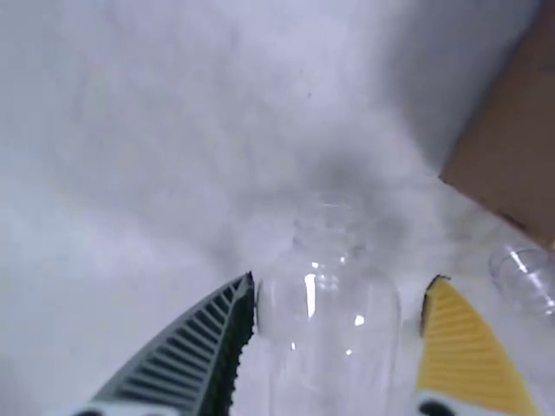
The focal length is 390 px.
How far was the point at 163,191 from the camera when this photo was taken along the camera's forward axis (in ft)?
0.402

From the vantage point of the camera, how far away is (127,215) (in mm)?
125

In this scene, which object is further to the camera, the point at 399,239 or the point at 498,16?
the point at 399,239

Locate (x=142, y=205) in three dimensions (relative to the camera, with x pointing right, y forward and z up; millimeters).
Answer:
(-43, 124, 1)

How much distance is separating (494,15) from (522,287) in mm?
93

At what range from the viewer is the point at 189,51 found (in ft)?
0.354

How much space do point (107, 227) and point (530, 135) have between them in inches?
4.71

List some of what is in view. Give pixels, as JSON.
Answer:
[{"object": "bottle", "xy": [329, 315]}]

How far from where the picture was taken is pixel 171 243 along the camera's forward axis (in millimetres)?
129

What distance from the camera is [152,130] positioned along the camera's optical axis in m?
0.115

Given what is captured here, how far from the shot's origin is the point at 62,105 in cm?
11.2

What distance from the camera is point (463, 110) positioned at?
0.117 meters

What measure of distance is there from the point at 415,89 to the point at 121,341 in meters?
0.131

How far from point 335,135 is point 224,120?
0.110ft

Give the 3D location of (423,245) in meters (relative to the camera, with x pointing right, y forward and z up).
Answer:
(0.049, 0.134, -0.013)

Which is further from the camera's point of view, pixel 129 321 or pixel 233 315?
pixel 129 321

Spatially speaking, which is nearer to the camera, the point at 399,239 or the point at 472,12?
the point at 472,12

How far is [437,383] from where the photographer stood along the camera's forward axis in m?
0.083
